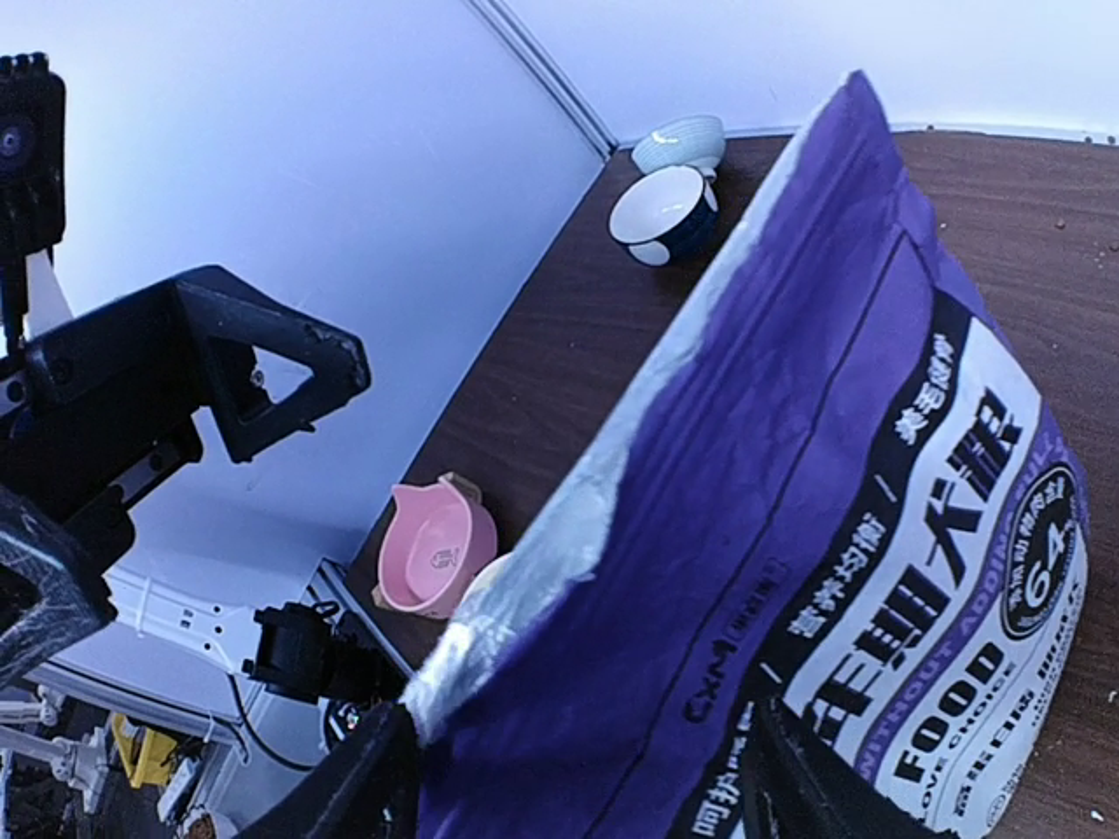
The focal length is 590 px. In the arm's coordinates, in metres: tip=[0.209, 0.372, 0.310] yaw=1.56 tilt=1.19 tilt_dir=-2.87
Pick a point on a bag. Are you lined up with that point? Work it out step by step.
Bag: at (826, 507)
Going straight down, the gripper lands at: (644, 744)
Gap right in the image ≈ 0.043 m
Gap up in the image ≈ 0.047 m
Image right, in the arm's axes = (cos(yaw), sin(yaw)) = (cos(1.56), sin(1.56)) = (0.011, 1.000)
Image up, in the arm's axes = (-sin(yaw), cos(yaw)) = (-1.000, 0.011)
Move = gap right × image right + gap up × image up = 0.043 × (0.011, 1.000) + 0.047 × (-1.000, 0.011) = (-0.047, 0.044) m
Target = tip + move = (0.209, 0.372) + (-0.047, 0.044) = (0.162, 0.416) m
Distance to move = √((-0.047)² + 0.044²) = 0.064 m
Lined up (within 0.02 m)? 0.064 ≥ 0.02, so no
